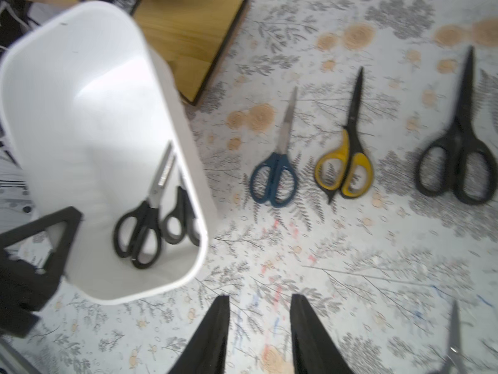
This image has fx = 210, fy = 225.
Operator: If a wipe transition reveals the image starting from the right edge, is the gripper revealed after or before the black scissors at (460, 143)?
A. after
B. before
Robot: A.
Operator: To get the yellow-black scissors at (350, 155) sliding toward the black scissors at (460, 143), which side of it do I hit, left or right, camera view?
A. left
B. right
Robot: A.
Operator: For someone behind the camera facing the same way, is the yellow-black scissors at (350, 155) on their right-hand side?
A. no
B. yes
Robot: B.
